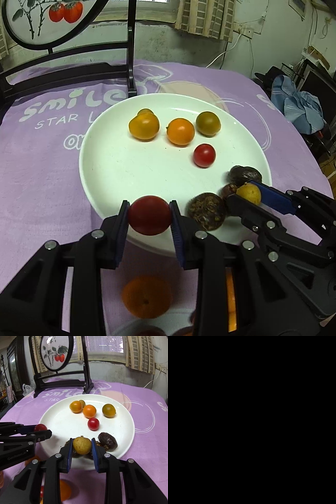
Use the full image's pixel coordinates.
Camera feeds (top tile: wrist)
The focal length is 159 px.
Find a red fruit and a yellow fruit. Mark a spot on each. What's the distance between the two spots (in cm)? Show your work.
Red fruit: pixel (150, 214), depth ≈ 9.9 cm
Yellow fruit: pixel (249, 192), depth ≈ 11.5 cm
Gap across the image ≈ 8.5 cm
Depth gap = 11.5 - 9.9 = 1.6 cm
Distance = √(gap across the image² + depth gap²) = √(8.5² + 1.6²) = 8.6 cm
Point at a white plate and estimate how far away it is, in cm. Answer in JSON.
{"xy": [97, 191], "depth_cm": 15.3}
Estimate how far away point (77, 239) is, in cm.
14.1
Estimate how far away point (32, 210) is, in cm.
15.0
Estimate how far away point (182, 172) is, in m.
0.20
